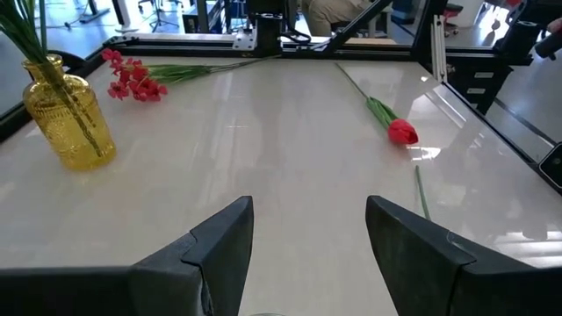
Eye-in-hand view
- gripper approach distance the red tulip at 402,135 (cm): 29
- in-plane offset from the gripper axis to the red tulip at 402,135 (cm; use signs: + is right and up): [16, -5]
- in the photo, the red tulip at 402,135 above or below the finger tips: above
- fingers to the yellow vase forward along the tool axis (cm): 21
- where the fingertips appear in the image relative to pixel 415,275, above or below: above
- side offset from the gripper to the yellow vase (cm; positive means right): -25
